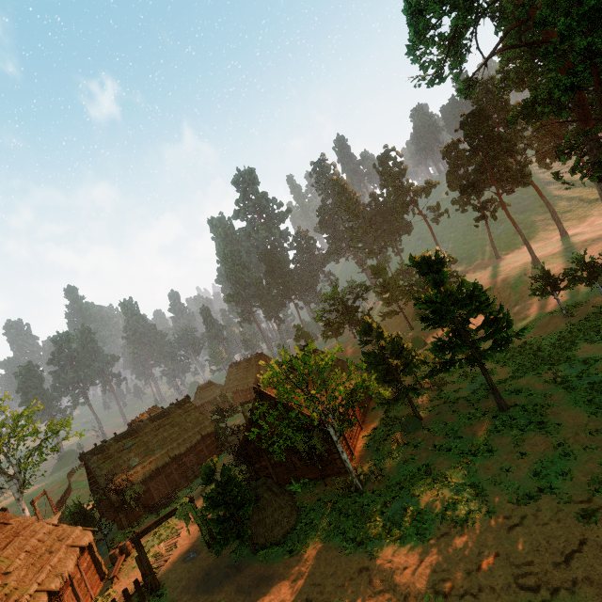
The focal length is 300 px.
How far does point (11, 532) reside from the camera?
20.0 metres

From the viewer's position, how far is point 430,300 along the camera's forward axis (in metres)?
18.4

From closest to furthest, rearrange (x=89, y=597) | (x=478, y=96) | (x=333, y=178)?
(x=89, y=597), (x=478, y=96), (x=333, y=178)

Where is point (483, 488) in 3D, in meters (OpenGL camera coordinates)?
(9.14, -9.42, -15.11)

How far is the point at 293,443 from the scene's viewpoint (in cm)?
2277

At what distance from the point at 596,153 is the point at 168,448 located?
52.8 meters

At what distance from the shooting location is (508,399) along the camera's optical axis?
1995cm

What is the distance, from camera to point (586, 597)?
9.50m

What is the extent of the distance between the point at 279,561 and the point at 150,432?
2501 cm

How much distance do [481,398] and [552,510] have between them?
9.50 meters

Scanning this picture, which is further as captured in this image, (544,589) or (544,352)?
(544,352)

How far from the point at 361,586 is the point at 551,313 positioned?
100.0 feet

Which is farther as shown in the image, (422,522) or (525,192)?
(525,192)

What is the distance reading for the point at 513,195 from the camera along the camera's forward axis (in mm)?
76375

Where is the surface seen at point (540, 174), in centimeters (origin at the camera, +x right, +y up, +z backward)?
(6129, 3239, -7706)

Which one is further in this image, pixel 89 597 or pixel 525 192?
pixel 525 192

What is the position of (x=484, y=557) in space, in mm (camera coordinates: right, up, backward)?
(7393, -10305, -12102)

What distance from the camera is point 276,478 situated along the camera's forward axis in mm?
23641

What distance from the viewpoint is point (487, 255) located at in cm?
6325

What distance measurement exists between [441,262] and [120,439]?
37423 mm

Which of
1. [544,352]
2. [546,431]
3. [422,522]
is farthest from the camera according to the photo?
[544,352]

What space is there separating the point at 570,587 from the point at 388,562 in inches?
264

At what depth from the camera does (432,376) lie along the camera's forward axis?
2056 cm
